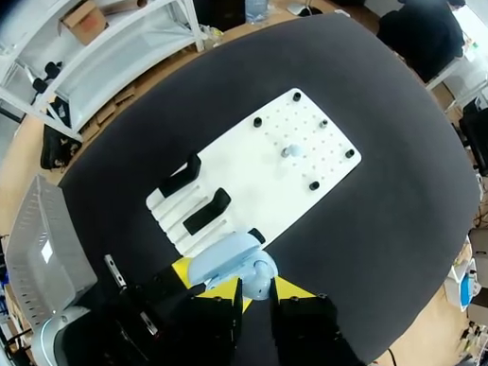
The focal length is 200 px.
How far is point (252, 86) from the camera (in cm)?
28.6
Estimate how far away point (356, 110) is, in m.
0.294
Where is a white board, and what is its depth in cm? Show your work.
Location: (267, 184)
Opposite edges: (216, 139), (289, 226)
Apparent size = √((289 - 216)² + (226 - 139)²) = 114 px
Physical size ≈ 15.9 cm
Depth = focal length × physical size / apparent size = 200 × 15.9 / 114 = 27.9 cm
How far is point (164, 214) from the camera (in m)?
0.255
